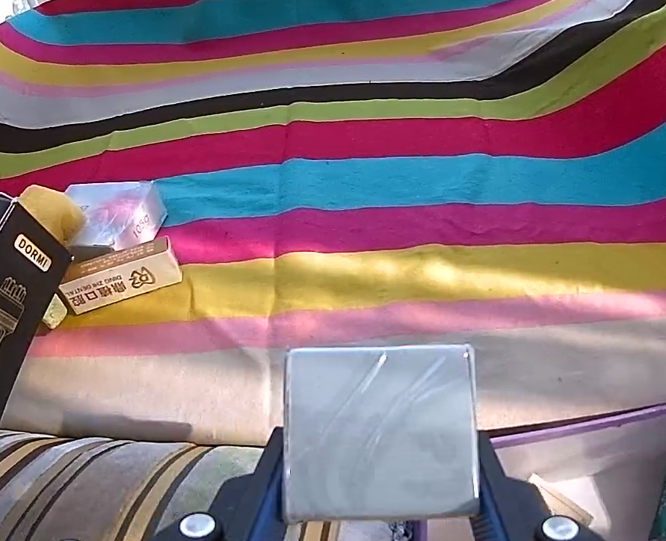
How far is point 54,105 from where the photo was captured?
0.49 metres

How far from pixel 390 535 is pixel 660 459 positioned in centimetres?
24.3

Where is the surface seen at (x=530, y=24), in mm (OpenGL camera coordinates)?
(222, 299, -453)

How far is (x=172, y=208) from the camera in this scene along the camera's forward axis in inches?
13.20

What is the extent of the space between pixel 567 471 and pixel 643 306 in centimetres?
12.2

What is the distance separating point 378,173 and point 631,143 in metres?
0.23

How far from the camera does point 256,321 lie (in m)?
0.26

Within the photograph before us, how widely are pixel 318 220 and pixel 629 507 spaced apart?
1.006 ft

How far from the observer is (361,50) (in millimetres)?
530

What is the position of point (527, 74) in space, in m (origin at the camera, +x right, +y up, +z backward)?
(0.195, 0.210, -0.419)

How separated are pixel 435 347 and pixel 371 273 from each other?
0.18 metres

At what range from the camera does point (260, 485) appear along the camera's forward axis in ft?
0.29

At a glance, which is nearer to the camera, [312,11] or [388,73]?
[388,73]

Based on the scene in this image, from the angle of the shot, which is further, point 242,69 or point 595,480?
point 242,69

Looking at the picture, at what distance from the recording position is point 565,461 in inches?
9.35

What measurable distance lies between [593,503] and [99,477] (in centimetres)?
30.9

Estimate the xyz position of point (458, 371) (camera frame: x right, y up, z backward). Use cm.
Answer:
(2.8, -2.2, -9.8)

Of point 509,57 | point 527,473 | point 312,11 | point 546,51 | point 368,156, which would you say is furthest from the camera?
point 312,11

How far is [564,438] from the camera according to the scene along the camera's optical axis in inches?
7.94

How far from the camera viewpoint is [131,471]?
0.17 metres

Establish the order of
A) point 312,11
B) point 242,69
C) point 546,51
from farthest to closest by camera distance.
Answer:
point 312,11 > point 242,69 > point 546,51

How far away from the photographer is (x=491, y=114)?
0.41m
